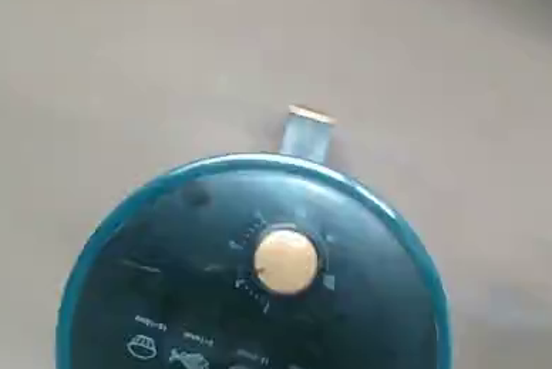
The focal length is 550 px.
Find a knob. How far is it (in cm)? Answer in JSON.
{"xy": [285, 254], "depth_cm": 26.5}
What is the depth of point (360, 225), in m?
0.285
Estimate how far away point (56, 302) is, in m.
0.549
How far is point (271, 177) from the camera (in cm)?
28.3
